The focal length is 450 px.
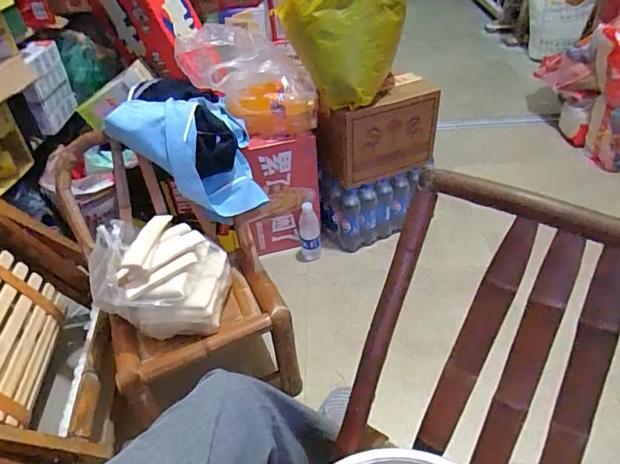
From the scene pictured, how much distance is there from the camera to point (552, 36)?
2434 millimetres

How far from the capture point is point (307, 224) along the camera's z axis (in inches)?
54.80

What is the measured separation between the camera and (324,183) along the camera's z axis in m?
1.37

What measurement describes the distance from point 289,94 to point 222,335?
65.1 cm

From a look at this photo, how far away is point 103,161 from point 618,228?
108.9cm

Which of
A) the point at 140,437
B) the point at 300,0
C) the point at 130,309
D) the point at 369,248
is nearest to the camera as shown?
the point at 140,437

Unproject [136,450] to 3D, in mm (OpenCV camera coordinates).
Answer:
(-183, 231, 471)

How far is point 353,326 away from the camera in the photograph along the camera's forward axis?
48.90 inches

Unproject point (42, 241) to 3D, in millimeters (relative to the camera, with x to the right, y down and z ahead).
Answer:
(-630, 21, 1052)

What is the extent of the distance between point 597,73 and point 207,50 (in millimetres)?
1413

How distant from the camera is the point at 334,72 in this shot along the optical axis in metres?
1.14

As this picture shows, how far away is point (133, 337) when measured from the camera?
0.93 meters

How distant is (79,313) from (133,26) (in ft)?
2.88

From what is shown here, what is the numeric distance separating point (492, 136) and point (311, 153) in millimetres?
1009

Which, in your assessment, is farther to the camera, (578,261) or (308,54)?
(308,54)

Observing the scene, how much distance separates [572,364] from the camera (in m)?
0.52

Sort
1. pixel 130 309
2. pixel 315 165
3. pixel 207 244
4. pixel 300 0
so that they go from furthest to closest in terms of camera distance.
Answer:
1. pixel 315 165
2. pixel 300 0
3. pixel 207 244
4. pixel 130 309

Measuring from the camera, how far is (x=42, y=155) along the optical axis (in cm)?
137.0

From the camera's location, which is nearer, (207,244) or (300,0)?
(207,244)

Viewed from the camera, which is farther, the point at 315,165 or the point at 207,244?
the point at 315,165

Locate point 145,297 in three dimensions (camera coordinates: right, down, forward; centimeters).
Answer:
(-31.9, 12.6, 86.5)

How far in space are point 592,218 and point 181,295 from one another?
0.69 meters

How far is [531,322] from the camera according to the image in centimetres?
54.6
